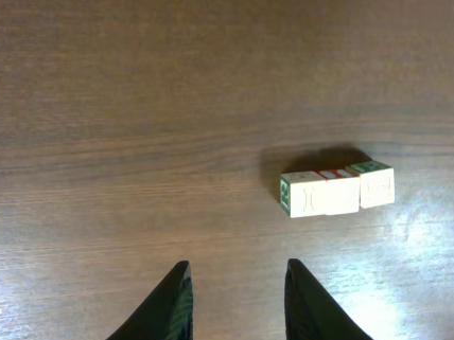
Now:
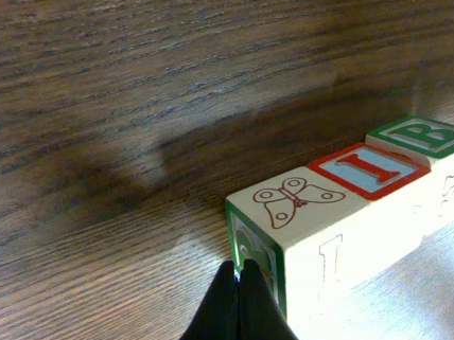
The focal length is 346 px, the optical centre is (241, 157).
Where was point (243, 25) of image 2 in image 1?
[287, 120]
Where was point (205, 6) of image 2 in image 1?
[275, 114]
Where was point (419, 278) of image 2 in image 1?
[390, 270]
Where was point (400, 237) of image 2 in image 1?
[336, 203]
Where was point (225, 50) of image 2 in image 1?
[280, 127]
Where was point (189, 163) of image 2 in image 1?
[263, 160]
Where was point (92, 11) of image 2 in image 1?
[245, 113]
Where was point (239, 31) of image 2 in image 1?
[285, 121]
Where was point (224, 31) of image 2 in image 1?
[280, 121]
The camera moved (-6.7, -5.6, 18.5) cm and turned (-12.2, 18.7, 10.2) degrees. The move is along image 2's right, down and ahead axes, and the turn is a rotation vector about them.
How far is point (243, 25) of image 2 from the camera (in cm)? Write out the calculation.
In image 1: (287, 120)
Lens distortion: small
With the camera's turn undone = (287, 120) rotated by (12.2, -18.7, -10.2) degrees = (158, 44)
Disparity in x = 158 − 243 = -85 px
Pixels from centre = 158 − 241 = -83 px
Depth = (focal length × move right − pixels from centre × move ahead) ÷ disparity = (346 × (-6.7) − (-83) × 18.5) ÷ (-85) = (-2318.2 − (-1535.5)) ÷ (-85) = -782.7 ÷ (-85) = 9.2 cm
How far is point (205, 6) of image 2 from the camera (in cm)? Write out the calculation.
In image 1: (275, 114)
Lens distortion: small
With the camera's turn undone = (275, 114) rotated by (12.2, -18.7, -10.2) degrees = (143, 38)
Disparity in x = 143 − 205 = -62 px
Pixels from centre = 143 − 241 = -98 px
Depth = (focal length × move right − pixels from centre × move ahead) ÷ disparity = (346 × (-6.7) − (-98) × 18.5) ÷ (-62) = (-2318.2 − (-1813)) ÷ (-62) = -505.2 ÷ (-62) = 8.1 cm
